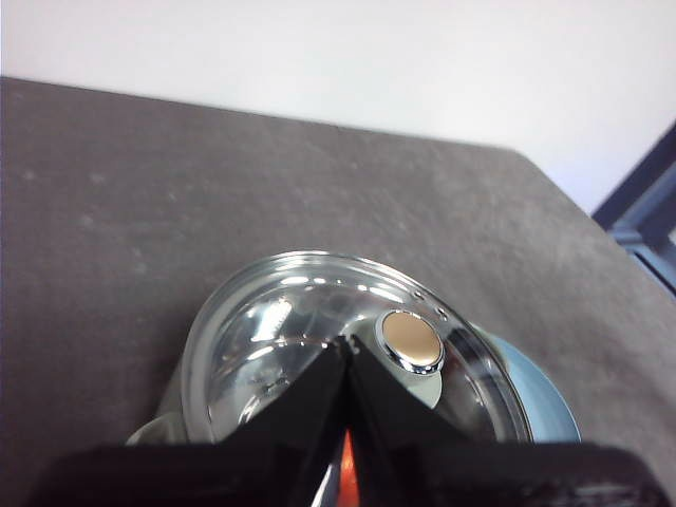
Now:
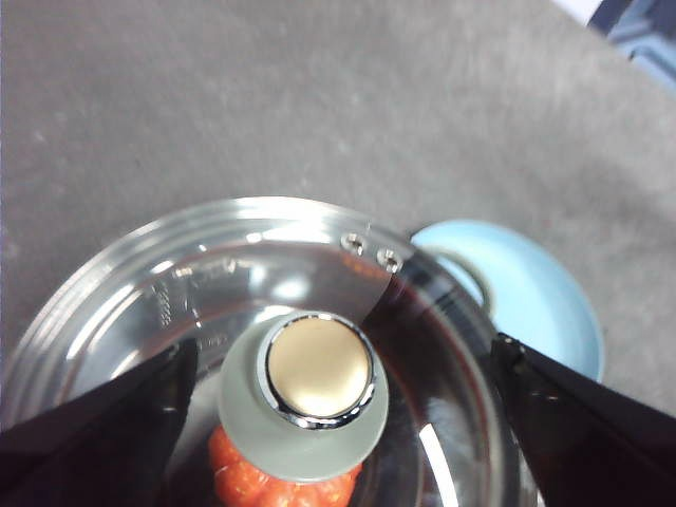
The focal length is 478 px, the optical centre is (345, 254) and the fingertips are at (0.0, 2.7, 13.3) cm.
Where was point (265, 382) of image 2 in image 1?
[381, 339]
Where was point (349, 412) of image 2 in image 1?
[432, 367]
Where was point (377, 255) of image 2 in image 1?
[434, 307]
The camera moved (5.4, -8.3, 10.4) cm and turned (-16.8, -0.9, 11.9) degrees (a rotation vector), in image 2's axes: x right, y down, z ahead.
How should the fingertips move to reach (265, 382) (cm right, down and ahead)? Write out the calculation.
Same point in image 1: (381, 339)
Lens distortion: small
Without the rotation = (381, 339) rotated by (16.8, 0.9, -11.9) degrees = (390, 189)
Disparity in y = 189 - 382 = -193 px
Pixels from centre = 189 - 254 = -65 px
Depth = (focal length · move down - pixels from centre · move ahead) / disparity = (478 · (-8.3) - (-65) · 10.4) / (-193) = (-3967.4 - (-676)) / (-193) = -3291.4 / (-193) = 17.1 cm
Right of the camera = (x - centre x) · depth / focal length = (265 - 345) · 17.1 / 478 = -2.9 cm
Down from the camera = (y - centre y) · depth / focal length = (382 - 254) · 17.1 / 478 = 4.6 cm
From the fingertips = (right, down, depth) - fingertips = (-2.9, 4.6, 17.1) - (0.0, 2.7, 13.3) = (-2.9, 1.9, 3.8) cm
Between the fingers? no
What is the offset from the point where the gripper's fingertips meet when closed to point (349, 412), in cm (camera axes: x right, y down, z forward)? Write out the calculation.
Same point in image 1: (432, 367)
Lens distortion: small
Without the rotation = (432, 367) rotated by (16.8, 0.9, -11.9) degrees = (445, 205)
Disparity in y = 205 - 412 = -207 px
Pixels from centre = 205 - 254 = -49 px
Depth = (focal length · move down - pixels from centre · move ahead) / disparity = (478 · (-8.3) - (-49) · 10.4) / (-207) = (-3967.4 - (-509.6)) / (-207) = -3457.8 / (-207) = 16.7 cm
Right of the camera = (x - centre x) · depth / focal length = (349 - 345) · 16.7 / 478 = 0.1 cm
Down from the camera = (y - centre y) · depth / focal length = (412 - 254) · 16.7 / 478 = 5.5 cm
From the fingertips = (right, down, depth) - fingertips = (0.1, 5.5, 16.7) - (0.0, 2.7, 13.3) = (0.1, 2.8, 3.4) cm
Between the fingers? no
